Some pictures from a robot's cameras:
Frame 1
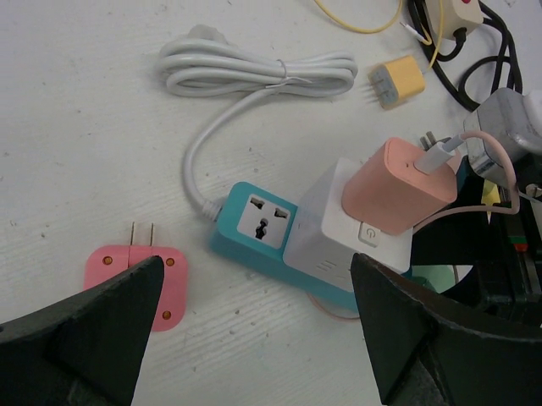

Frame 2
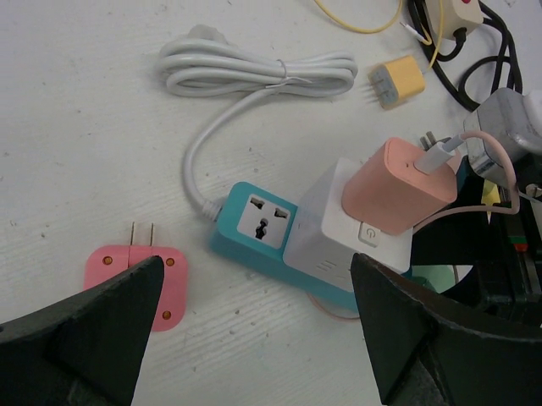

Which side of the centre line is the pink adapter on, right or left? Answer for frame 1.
Right
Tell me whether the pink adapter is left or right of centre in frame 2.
Right
